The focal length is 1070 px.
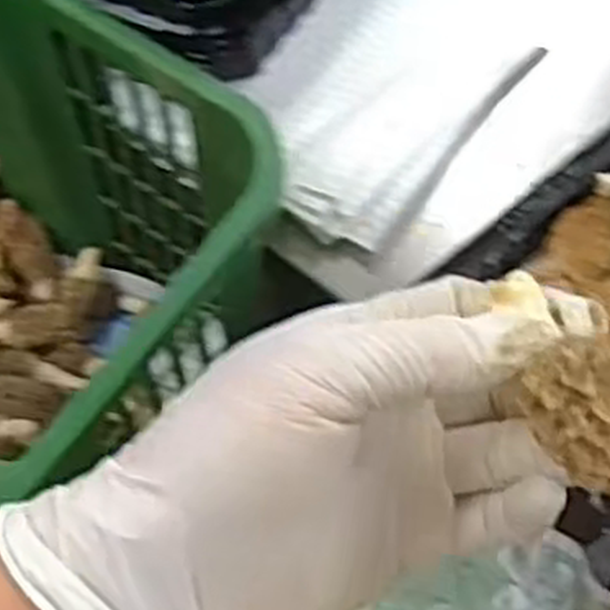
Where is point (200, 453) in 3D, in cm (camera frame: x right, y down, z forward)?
(-2.4, 3.4, 24.8)

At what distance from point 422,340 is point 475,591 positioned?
22.7cm

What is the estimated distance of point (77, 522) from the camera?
25.7 cm

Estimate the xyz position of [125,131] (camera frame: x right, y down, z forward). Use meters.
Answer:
(-0.080, -0.078, 0.499)

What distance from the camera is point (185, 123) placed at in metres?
0.469

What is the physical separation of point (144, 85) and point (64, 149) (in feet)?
0.332

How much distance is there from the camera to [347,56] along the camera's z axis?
497 mm

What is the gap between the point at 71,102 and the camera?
0.513 metres

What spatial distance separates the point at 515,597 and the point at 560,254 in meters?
0.149

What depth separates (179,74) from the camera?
1.427ft

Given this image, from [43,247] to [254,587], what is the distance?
0.403 m

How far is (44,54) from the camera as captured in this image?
48.9 centimetres

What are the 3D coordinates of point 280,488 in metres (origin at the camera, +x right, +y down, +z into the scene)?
(-0.005, 0.043, 0.249)

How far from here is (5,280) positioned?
2.052 feet

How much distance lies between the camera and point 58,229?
0.612 metres

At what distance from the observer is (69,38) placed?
1.546ft

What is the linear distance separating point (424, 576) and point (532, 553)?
0.166 ft
